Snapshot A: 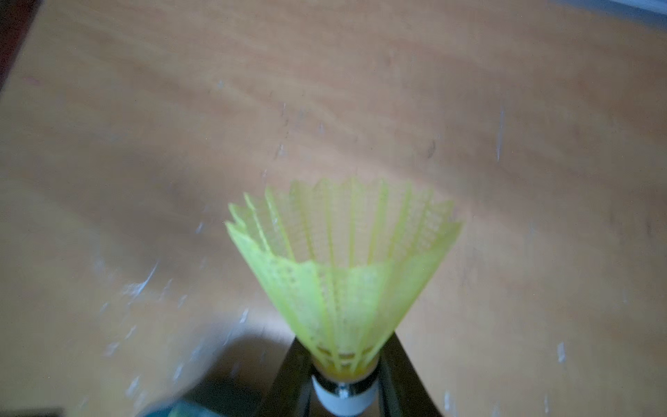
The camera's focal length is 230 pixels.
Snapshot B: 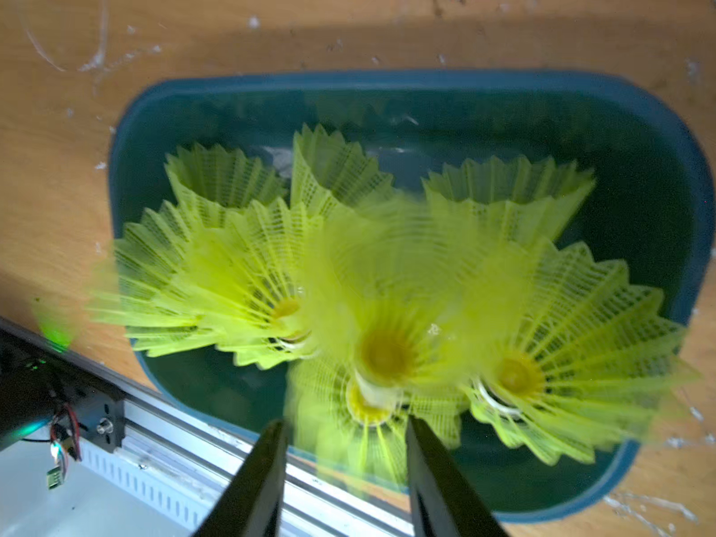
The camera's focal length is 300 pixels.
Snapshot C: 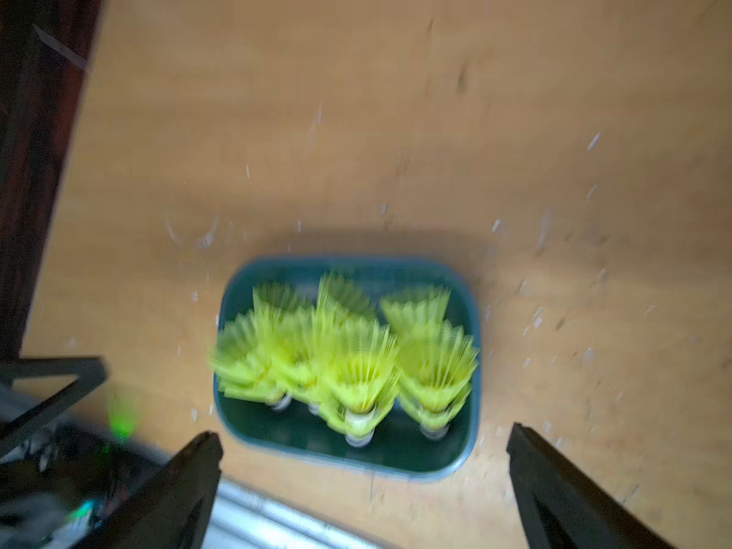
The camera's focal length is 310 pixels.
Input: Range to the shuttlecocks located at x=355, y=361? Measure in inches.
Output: 9.5
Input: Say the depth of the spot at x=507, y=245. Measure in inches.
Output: 12.1
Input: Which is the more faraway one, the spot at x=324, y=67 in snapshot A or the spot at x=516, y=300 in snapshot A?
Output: spot at x=324, y=67 in snapshot A
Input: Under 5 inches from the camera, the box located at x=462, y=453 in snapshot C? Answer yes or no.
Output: No.
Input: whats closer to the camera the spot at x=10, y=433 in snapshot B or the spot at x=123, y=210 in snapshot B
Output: spot at x=123, y=210 in snapshot B
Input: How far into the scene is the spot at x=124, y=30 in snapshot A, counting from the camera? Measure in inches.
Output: 12.5
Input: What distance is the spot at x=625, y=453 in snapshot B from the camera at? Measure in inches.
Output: 4.5
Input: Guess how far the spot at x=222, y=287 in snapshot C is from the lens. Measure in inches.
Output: 15.2
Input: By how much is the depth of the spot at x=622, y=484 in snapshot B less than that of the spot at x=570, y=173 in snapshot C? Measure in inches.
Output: 4.7
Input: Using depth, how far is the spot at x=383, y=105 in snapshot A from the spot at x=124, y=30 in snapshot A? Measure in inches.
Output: 14.4
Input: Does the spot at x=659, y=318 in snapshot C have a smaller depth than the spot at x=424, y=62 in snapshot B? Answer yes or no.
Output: No.
